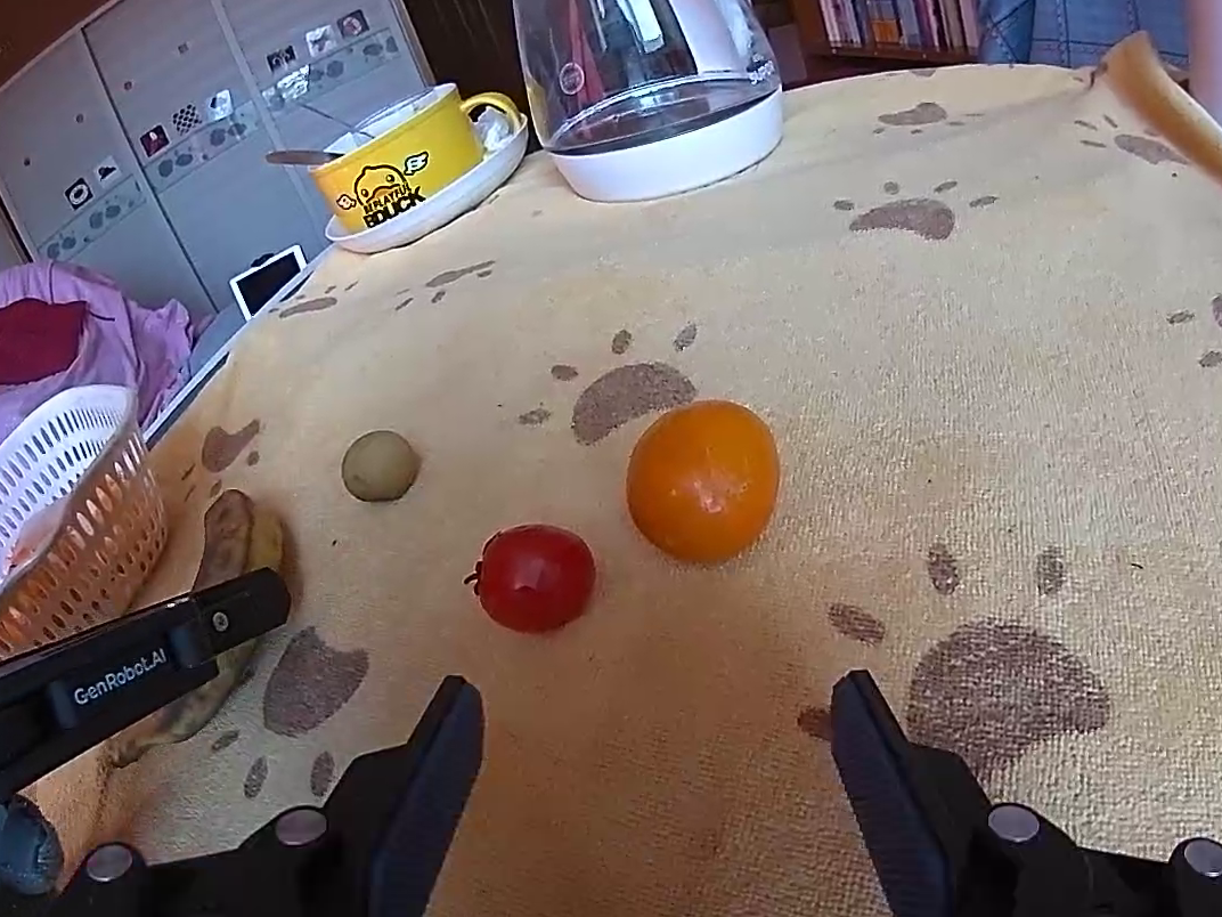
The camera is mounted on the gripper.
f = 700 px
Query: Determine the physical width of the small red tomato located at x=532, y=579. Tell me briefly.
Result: That'd be about 1.2 inches.
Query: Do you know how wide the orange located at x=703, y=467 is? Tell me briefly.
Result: Best guess: 1.4 inches.
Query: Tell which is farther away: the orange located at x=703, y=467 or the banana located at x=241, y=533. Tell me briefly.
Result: The banana is deeper.
